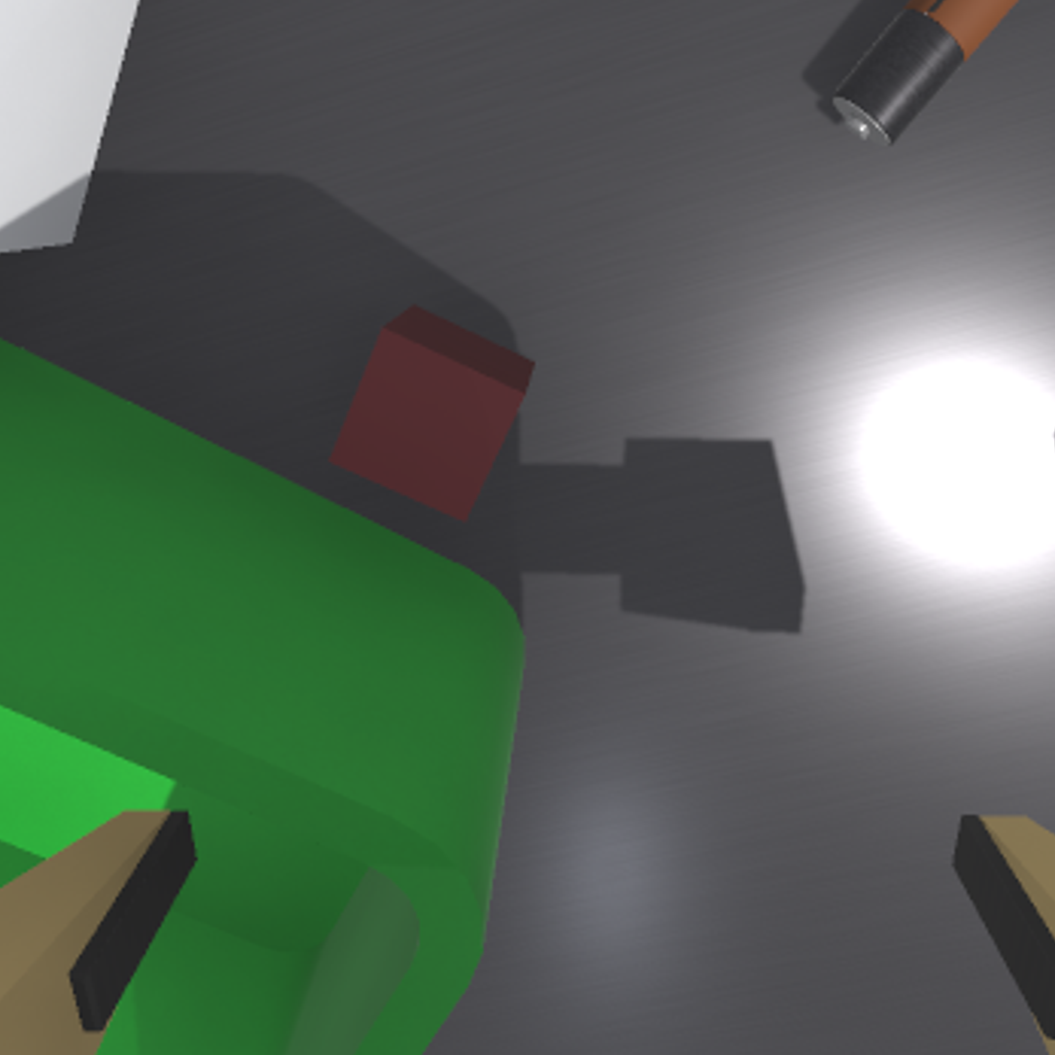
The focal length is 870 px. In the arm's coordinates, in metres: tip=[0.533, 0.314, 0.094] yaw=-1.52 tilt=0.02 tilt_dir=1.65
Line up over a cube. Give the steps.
Cube: at (433, 411)
Where the gripper would land: (579, 665)
Gap right in the image ≈ -0.019 m
Gap up in the image ≈ 0.051 m
Image right, in the arm's axes = (cos(yaw), sin(yaw)) = (cos(-1.52), sin(-1.52)) = (0.051, -0.999)
Image up, in the arm's axes = (-sin(yaw), cos(yaw)) = (0.999, 0.051)
Move = gap right * image right + gap up * image up = -0.019 * (0.051, -0.999) + 0.051 * (0.999, 0.051) = (0.050, 0.022) m
New position = tip + move = (0.533, 0.314) + (0.050, 0.022) = (0.583, 0.336) m
Distance to move = sqrt(0.050^2 + 0.022^2) = 0.055 m
Lined up to begin with (within 0.02 m)? 0.055 >= 0.02, so no
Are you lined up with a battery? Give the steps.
Battery: at (956, 13)
Where the gripper would land: (579, 665)
Gap right in the image ≈ 0.046 m
Gap up in the image ≈ 0.100 m
Image right, in the arm's axes = (cos(yaw), sin(yaw)) = (cos(-1.52), sin(-1.52)) = (0.051, -0.999)
Image up, in the arm's axes = (-sin(yaw), cos(yaw)) = (0.999, 0.051)
Move = gap right * image right + gap up * image up = 0.046 * (0.051, -0.999) + 0.100 * (0.999, 0.051) = (0.102, -0.041) m
New position = tip + move = (0.533, 0.314) + (0.102, -0.041) = (0.635, 0.273) m
Distance to move = sqrt(0.102^2 + (-0.041)^2) = 0.110 m
Lined up (within 0.02 m)? 0.110 >= 0.02, so no
